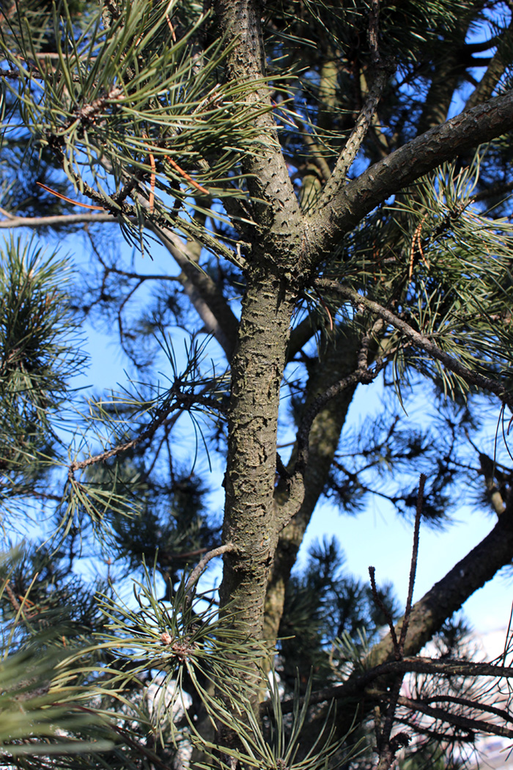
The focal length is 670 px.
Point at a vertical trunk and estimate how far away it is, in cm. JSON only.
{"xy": [253, 444], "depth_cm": 58.9}
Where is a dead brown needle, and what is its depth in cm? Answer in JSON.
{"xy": [69, 199], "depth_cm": 52.2}
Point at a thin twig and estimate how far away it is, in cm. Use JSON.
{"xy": [413, 566], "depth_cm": 67.3}
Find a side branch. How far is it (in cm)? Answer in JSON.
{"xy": [148, 431], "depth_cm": 72.5}
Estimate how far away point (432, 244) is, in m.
0.77
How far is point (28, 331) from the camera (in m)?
0.92
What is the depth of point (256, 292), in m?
0.59
